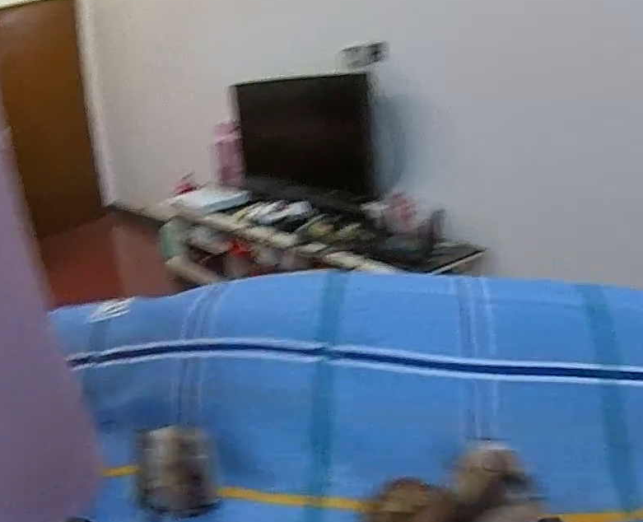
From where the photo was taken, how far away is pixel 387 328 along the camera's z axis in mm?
270

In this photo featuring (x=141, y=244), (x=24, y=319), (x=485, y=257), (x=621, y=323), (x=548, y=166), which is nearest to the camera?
(x=24, y=319)

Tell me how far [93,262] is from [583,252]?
2892 millimetres

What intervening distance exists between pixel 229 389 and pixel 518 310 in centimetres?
16.7

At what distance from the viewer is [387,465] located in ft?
0.738

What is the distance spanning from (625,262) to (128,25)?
10.989ft

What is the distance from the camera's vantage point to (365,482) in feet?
0.721

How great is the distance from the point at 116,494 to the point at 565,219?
1376 mm

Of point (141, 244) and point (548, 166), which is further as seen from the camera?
point (141, 244)

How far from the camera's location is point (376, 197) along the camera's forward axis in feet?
5.573

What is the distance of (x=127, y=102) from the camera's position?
136.14 inches

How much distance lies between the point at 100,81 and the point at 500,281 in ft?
14.123

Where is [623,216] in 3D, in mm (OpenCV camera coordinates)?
(796, -162, 1173)

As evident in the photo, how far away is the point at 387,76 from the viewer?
1674 millimetres

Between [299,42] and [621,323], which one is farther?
[299,42]

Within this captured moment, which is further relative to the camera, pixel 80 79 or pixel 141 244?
pixel 80 79

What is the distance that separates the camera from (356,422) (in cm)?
23.9

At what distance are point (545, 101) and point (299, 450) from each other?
1.336 m

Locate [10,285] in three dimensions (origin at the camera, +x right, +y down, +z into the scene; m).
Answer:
(-0.133, 0.004, 0.188)

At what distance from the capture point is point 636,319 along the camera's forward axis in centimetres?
25.5

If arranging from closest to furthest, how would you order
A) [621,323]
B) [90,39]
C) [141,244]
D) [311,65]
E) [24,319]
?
[24,319]
[621,323]
[311,65]
[141,244]
[90,39]

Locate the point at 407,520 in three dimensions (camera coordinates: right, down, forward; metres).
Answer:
(0.035, 0.102, 0.179)

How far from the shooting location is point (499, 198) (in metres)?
1.469
